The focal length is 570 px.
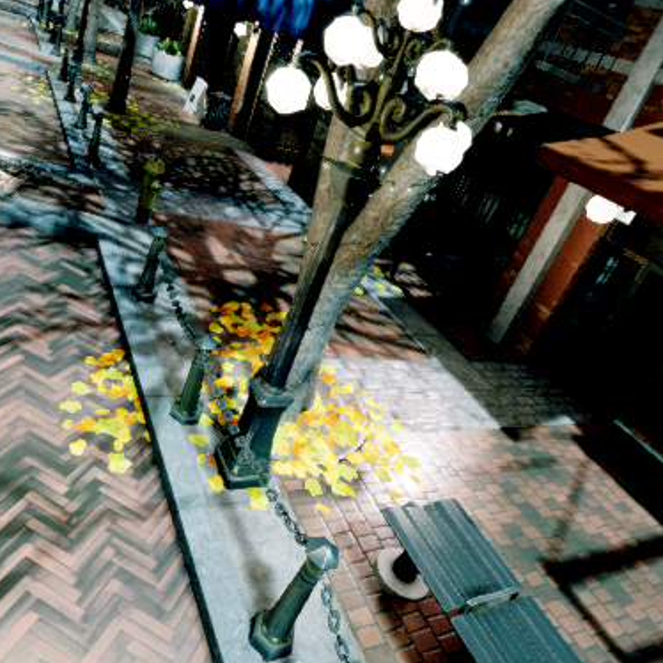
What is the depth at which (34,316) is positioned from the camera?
559cm

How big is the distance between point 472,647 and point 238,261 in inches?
233

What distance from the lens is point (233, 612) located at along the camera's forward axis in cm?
367

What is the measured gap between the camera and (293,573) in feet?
13.5

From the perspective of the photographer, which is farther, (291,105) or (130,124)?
(130,124)

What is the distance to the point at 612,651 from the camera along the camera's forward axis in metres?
4.69

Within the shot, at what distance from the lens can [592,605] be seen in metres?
5.03

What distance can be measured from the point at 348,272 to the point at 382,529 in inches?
83.5

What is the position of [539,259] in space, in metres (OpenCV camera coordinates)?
(3.00, -1.08, 8.44)

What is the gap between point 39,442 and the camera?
4349mm

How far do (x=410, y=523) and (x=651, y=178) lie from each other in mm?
4117

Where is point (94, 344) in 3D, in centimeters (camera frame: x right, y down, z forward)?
(-240, 12, 557)

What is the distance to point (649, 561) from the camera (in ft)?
19.1

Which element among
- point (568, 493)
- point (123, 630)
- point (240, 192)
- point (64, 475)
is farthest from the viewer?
point (240, 192)

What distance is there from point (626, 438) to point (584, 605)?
2388mm

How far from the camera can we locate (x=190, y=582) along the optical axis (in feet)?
12.7

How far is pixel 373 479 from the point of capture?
529 cm

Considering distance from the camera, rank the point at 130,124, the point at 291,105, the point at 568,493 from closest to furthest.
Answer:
the point at 291,105 → the point at 568,493 → the point at 130,124

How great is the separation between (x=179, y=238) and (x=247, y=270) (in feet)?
3.72

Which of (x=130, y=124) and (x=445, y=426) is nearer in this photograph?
(x=445, y=426)

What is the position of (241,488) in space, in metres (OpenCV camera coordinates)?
(-0.73, 1.21, 4.55)

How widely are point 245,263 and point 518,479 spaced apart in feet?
15.0

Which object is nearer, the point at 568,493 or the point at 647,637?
the point at 647,637
